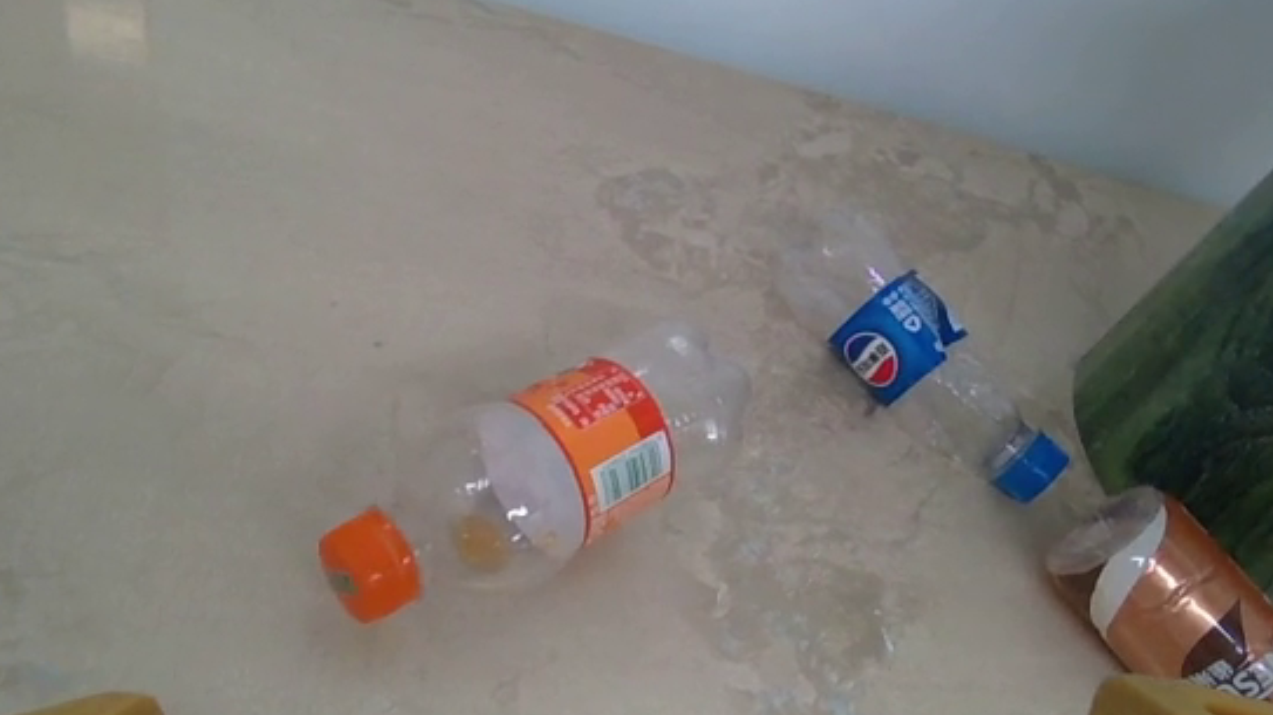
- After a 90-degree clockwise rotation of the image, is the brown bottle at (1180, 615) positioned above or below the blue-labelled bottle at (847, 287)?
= below
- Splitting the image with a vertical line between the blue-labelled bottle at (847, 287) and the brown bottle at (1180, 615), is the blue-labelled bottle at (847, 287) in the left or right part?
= left
